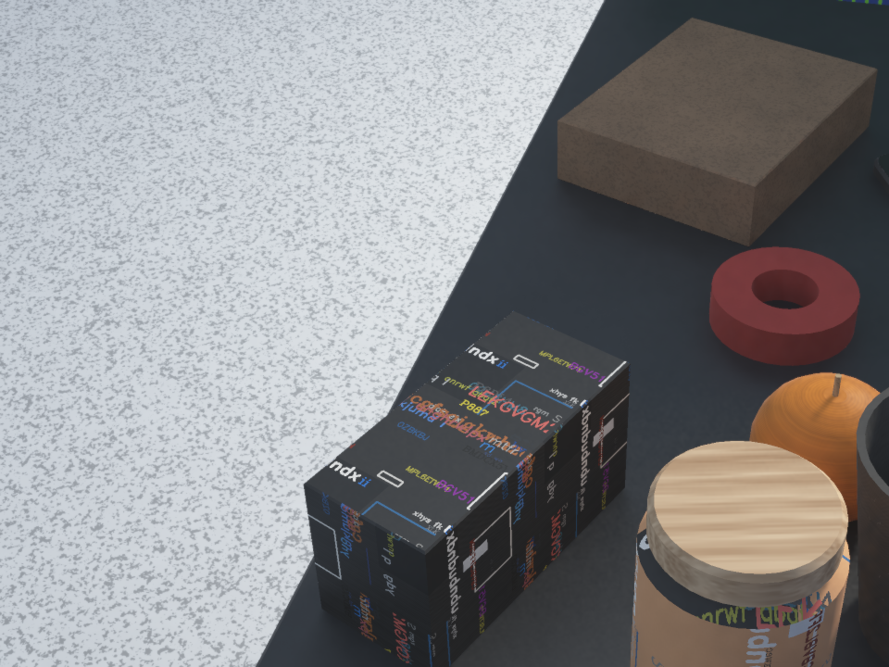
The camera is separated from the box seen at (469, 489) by 0.53 meters.
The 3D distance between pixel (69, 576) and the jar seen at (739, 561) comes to 1.18 meters.
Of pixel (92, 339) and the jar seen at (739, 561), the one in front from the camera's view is the jar seen at (739, 561).
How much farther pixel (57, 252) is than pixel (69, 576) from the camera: 0.46 meters.
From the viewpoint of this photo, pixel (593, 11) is 2.45 meters away.
